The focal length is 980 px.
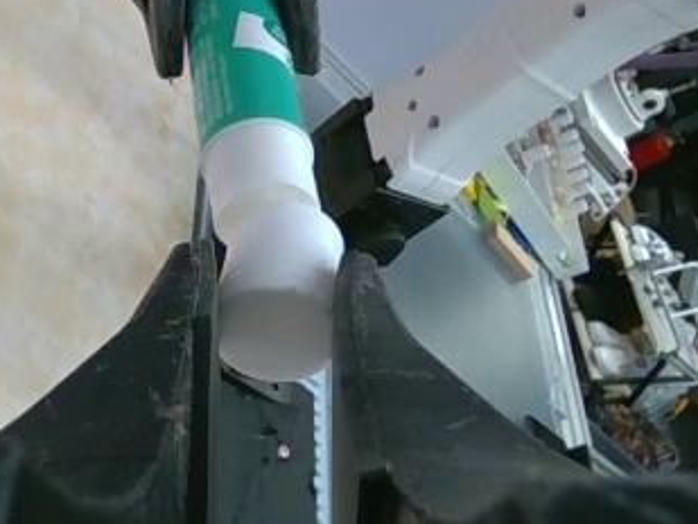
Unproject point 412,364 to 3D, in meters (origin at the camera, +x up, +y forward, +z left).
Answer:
(-0.010, 0.099, -0.006)

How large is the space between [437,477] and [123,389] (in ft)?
0.110

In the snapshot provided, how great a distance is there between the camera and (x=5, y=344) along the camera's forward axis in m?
0.472

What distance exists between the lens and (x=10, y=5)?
1.859ft

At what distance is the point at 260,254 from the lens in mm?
142

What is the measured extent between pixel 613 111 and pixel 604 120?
0.020 metres

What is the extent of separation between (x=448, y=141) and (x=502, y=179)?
55.4cm

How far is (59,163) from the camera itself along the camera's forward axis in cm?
55.2

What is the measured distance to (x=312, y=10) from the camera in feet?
0.614

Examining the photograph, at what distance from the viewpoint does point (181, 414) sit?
86mm

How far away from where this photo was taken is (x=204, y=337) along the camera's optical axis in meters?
0.108

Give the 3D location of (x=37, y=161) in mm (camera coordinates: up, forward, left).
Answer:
(57, 538, 176)

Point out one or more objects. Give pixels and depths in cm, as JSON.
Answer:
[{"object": "glue stick", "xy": [245, 73], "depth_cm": 16.6}]

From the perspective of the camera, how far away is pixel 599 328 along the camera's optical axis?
11.002ft

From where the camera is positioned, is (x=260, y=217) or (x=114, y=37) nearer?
(x=260, y=217)

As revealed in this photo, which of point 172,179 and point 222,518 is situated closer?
point 222,518

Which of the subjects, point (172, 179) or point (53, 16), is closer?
point (53, 16)

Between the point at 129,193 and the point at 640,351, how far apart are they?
2.930 metres
